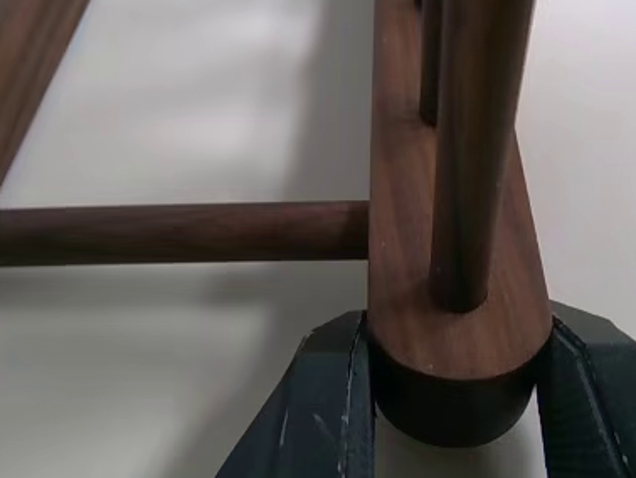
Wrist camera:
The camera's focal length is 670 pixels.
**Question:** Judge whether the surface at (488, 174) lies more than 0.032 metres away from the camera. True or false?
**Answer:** True

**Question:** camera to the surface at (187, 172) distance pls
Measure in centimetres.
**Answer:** 14.6

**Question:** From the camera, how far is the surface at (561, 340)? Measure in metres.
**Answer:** 0.079

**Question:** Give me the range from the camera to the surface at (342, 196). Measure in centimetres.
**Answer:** 13.9

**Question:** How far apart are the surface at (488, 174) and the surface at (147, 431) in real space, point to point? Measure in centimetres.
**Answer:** 6.9

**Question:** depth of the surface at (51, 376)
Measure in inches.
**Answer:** 4.6

